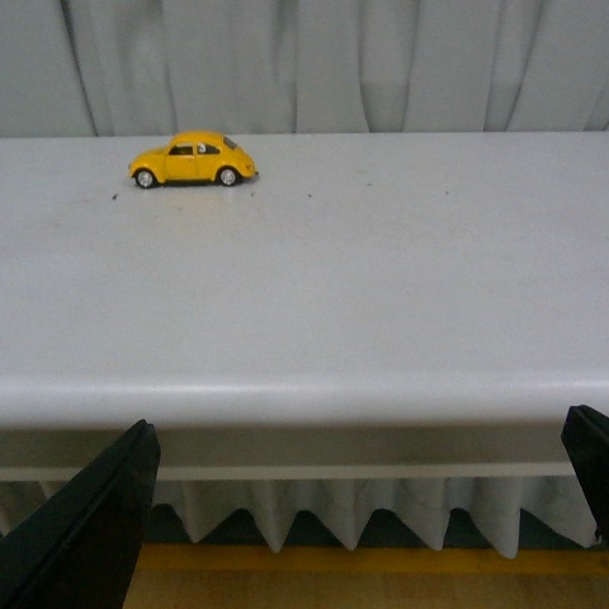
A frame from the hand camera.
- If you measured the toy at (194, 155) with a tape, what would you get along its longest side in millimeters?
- I'd say 111 mm.
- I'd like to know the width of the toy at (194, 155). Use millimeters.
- Best guess: 46 mm.
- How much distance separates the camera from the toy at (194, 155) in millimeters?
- Depth: 471 mm.
